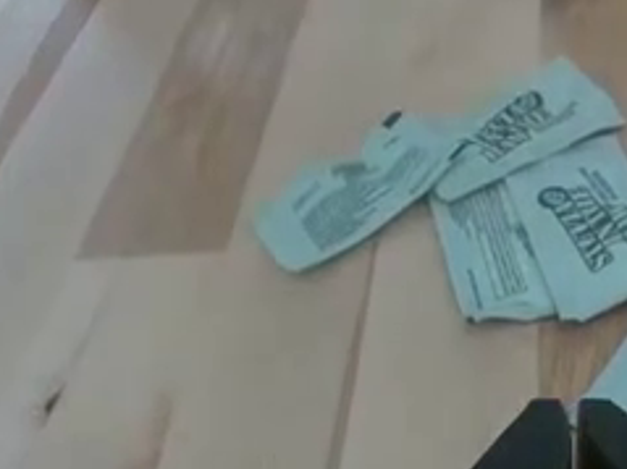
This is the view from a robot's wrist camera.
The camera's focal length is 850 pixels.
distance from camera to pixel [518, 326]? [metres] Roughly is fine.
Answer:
About 0.20 metres from the camera.
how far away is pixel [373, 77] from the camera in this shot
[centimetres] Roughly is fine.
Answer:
Pixel [373, 77] sits about 29 centimetres away.
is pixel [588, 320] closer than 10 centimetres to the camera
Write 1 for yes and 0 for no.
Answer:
0
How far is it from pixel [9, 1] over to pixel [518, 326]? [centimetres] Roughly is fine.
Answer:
approx 28 centimetres
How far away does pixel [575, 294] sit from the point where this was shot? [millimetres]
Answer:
I'd estimate 198 millimetres.
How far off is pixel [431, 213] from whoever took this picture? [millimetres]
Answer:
I'd estimate 234 millimetres.
